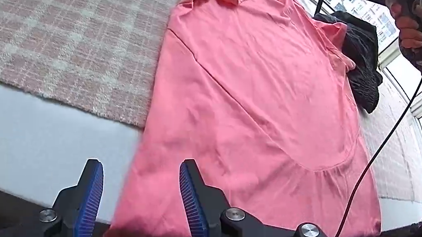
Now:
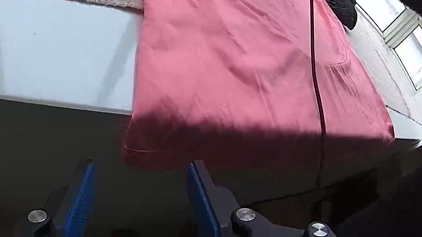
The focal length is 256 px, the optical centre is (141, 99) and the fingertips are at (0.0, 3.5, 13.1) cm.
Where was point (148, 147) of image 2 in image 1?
out of view
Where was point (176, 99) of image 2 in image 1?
[146, 219]
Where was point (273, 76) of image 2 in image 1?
[249, 194]
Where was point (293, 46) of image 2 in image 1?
[285, 157]
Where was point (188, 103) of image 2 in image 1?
[156, 222]
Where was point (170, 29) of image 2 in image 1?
[162, 151]
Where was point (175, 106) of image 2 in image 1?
[144, 224]
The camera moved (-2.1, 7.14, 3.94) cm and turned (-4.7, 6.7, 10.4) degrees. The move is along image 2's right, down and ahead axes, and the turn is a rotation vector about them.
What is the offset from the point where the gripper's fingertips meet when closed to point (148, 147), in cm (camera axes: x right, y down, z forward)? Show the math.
In image 1: out of view, so can't triangulate
Depth by eye ~ 13.6 cm
Right of the camera = (x - centre x) * depth / focal length = (148 - 141) * 13.6 / 256 = 0.4 cm
Down from the camera = (y - centre y) * depth / focal length = (147 - 99) * 13.6 / 256 = 2.5 cm
From the fingertips = (right, down, depth) - fingertips = (0.4, 2.5, 13.6) - (0.0, 3.5, 13.1) = (0.4, -1.0, 0.5) cm
If I closed now, would that point be between the fingertips? maybe
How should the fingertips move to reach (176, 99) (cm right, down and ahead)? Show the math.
In image 1: (146, 219)
Lens distortion: too large to triangulate
Depth by eye ~ 13.7 cm
Right of the camera = (x - centre x) * depth / focal length = (176 - 141) * 13.7 / 256 = 1.9 cm
Down from the camera = (y - centre y) * depth / focal length = (99 - 99) * 13.7 / 256 = 0.0 cm
From the fingertips = (right, down, depth) - fingertips = (1.9, 0.0, 13.7) - (0.0, 3.5, 13.1) = (1.9, -3.5, 0.6) cm
If I closed now, would that point be between the fingertips? no
